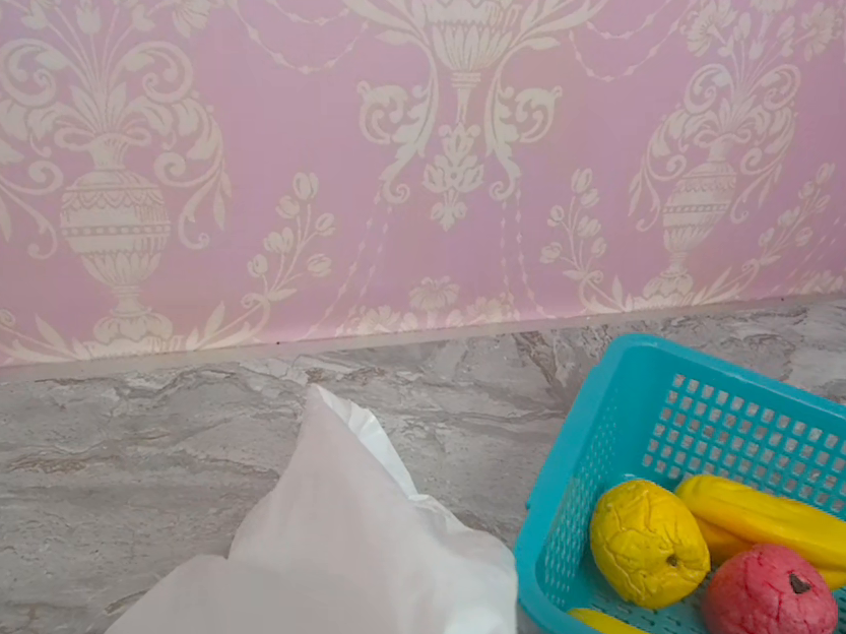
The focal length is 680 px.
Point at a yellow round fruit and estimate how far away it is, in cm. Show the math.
Pixel: (645, 539)
Opposite edges: (602, 575), (691, 513)
Size in the image = √((691 − 602)² + (575 − 513)²) = 108 px
Physical size ≈ 7.1 cm
Distance = focal length × physical size ÷ size in the image = 680 × 7.1 ÷ 108 = 44.7 cm
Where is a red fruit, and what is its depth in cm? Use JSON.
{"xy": [767, 603], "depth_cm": 42.5}
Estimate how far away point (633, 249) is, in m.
0.739
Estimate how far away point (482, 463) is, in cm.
56.0
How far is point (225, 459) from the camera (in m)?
0.527
